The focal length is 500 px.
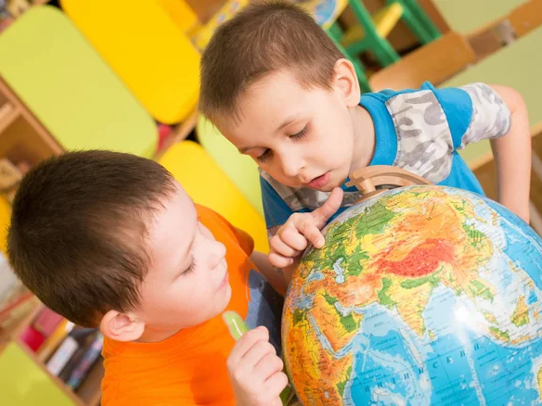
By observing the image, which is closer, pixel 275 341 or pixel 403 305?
pixel 403 305

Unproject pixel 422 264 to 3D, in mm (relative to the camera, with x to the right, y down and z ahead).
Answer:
(221, 90, 724)

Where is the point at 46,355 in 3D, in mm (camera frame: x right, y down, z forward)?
(-1062, 723, 2358)

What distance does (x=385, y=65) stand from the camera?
3782 mm

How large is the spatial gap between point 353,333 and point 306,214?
33 cm

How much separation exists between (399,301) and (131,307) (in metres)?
0.50

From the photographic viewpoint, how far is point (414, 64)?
9.16 ft

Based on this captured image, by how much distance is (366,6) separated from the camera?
439 cm

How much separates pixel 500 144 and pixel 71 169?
3.62 ft

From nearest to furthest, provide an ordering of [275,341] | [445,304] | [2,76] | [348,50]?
[445,304], [275,341], [2,76], [348,50]

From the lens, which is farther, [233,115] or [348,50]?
[348,50]

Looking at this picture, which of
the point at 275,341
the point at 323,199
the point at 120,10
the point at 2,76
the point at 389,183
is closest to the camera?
the point at 389,183

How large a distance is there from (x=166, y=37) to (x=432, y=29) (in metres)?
2.33

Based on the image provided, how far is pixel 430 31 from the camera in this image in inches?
162

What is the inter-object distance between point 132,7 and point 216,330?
7.47 feet

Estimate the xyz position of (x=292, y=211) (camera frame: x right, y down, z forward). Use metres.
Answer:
(0.06, 0.03, 1.42)

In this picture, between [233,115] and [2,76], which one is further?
[2,76]

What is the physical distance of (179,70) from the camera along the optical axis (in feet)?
9.36

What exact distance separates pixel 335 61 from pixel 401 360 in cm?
76

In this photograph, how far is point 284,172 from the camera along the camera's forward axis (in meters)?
1.10

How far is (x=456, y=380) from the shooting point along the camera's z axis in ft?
2.26

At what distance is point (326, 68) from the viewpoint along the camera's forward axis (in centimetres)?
116

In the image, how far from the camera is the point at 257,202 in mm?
2922
